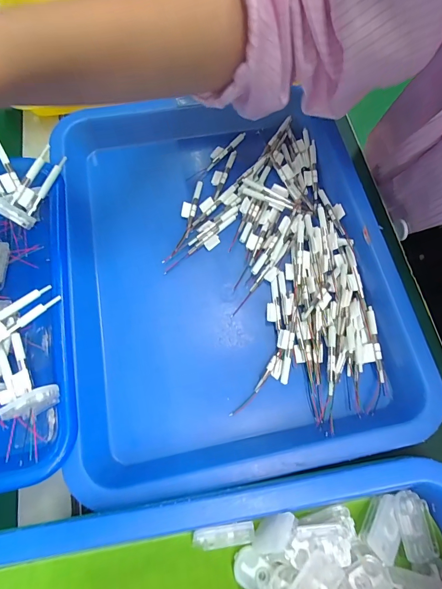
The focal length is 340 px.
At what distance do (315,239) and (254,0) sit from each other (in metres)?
0.165

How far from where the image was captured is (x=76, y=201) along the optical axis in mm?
301

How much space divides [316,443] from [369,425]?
0.134 feet

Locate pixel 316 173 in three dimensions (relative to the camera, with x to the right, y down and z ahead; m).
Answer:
(0.091, -0.116, 0.321)

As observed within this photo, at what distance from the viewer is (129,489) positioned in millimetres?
213

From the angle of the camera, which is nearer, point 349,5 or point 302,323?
point 349,5

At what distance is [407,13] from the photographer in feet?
0.598

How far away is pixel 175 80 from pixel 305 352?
0.212 m

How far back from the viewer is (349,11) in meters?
0.189

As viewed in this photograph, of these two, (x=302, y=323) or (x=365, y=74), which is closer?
(x=365, y=74)

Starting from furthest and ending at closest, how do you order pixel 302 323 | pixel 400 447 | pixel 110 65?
pixel 302 323 > pixel 400 447 > pixel 110 65

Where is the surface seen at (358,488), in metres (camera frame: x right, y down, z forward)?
(0.084, 0.118, 0.205)

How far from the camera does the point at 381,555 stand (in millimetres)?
204

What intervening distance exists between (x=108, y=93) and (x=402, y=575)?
33.7 centimetres

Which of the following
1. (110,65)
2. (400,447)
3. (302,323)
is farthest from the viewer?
(302,323)

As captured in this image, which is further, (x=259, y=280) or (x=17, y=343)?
(x=259, y=280)

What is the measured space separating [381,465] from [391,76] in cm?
24.7

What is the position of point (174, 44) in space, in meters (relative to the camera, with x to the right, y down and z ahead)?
(-0.026, -0.144, 0.192)

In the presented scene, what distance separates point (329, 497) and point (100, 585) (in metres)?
0.151

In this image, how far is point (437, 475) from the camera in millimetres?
209

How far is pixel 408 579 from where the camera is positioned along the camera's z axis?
0.677 feet

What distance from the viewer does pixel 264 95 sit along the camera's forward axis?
9.26 inches

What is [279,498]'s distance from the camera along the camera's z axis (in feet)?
0.660
